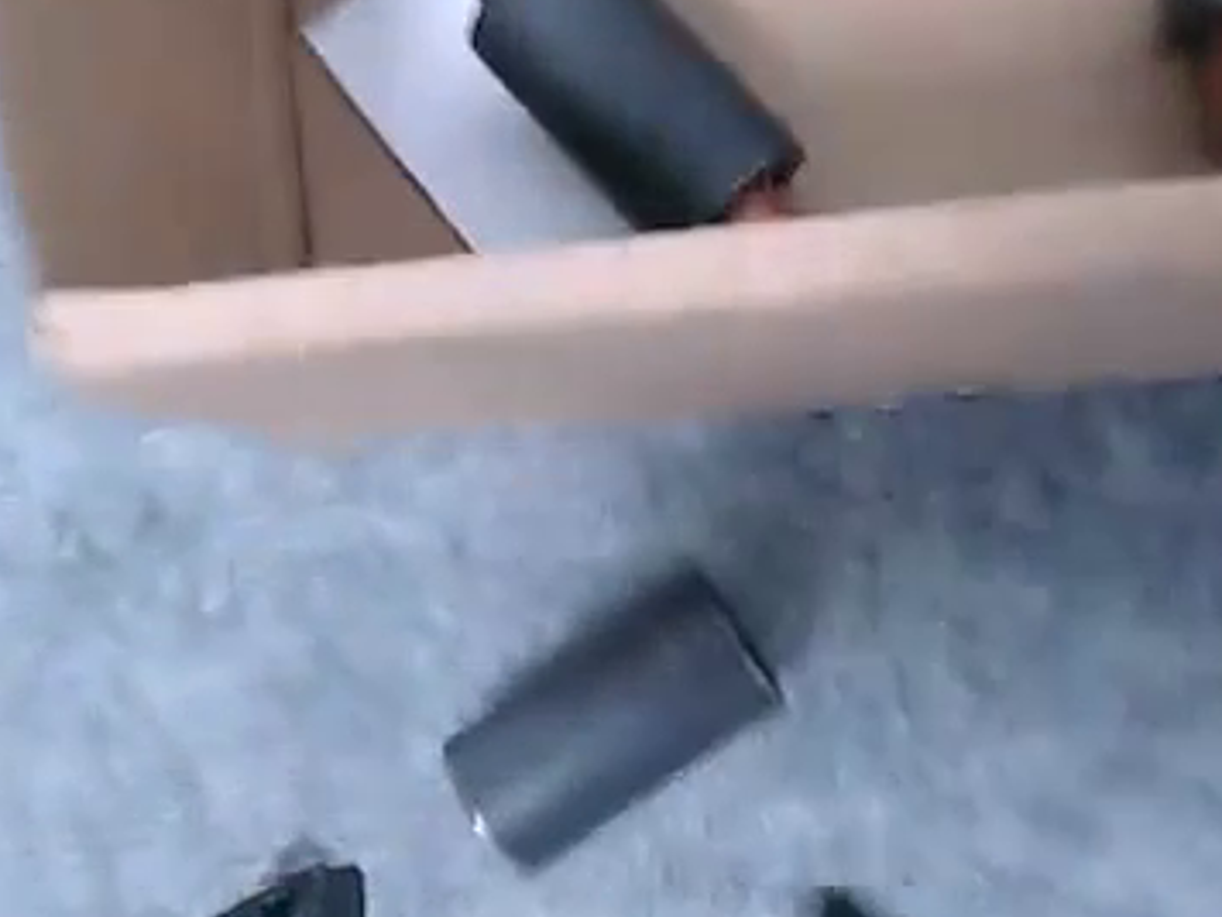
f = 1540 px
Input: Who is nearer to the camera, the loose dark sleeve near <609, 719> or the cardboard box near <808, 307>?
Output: Looks like the cardboard box.
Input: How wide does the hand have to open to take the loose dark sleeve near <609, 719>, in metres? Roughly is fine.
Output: About 0.02 m, judging by the image.
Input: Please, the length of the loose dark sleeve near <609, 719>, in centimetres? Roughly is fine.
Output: Roughly 3 cm.
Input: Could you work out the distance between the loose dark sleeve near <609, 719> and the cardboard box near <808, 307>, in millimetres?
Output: Roughly 61 mm.
